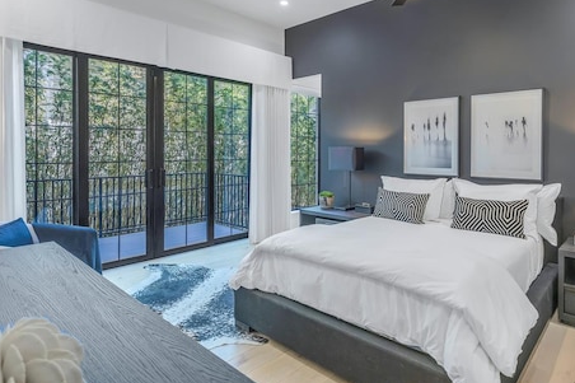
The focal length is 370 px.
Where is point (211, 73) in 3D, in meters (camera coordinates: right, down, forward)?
(-0.91, -1.47, 4.52)

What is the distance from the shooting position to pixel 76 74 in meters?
3.82

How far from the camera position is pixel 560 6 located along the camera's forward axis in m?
2.91

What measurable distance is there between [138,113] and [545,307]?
13.9 ft

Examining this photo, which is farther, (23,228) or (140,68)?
(140,68)

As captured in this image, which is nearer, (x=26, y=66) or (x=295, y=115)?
(x=26, y=66)

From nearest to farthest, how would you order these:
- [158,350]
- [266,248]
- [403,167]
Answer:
1. [158,350]
2. [266,248]
3. [403,167]

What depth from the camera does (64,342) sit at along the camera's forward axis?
640mm

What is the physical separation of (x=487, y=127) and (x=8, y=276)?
12.1ft

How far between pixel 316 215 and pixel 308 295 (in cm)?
226

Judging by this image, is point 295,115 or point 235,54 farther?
point 295,115

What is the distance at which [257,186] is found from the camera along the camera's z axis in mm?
5156

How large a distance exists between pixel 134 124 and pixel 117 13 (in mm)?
1139

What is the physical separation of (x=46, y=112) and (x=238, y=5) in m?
2.43

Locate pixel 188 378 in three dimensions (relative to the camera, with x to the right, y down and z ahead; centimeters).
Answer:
(-20, 39, 82)

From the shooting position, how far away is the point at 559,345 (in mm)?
2428

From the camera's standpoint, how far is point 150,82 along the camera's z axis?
14.1 feet

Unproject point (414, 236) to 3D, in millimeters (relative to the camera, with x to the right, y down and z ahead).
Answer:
(968, 333, 2722)

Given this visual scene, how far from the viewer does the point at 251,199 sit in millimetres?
5208

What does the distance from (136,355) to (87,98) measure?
144 inches

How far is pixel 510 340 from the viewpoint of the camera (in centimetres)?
167

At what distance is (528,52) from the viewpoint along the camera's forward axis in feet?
10.3

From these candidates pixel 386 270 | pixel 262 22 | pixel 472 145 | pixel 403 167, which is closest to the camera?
pixel 386 270
